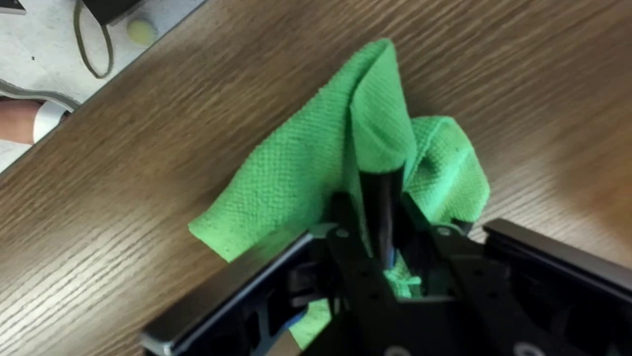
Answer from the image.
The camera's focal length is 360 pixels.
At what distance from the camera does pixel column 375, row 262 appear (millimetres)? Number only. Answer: 102
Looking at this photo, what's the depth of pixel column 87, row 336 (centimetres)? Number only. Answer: 21.6
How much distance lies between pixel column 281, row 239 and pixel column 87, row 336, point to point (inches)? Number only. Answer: 6.8
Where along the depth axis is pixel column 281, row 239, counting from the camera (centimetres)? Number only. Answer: 12.1
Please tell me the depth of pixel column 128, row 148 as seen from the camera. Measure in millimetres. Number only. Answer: 174
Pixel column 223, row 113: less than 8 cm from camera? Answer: no
